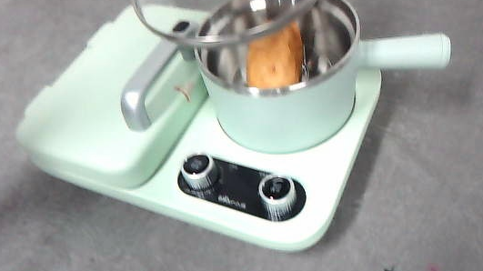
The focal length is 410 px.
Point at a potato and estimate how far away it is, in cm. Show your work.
Position in the image: (274, 57)
Opposite edges: (247, 55), (302, 55)
Size in the image = 302 - 247 = 55 px
Physical size ≈ 5.4 cm
Depth = focal length × physical size / size in the image = 410 × 5.4 / 55 = 40.3 cm
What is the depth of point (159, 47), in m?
0.430
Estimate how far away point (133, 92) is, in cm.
40.1
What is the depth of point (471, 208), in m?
0.415
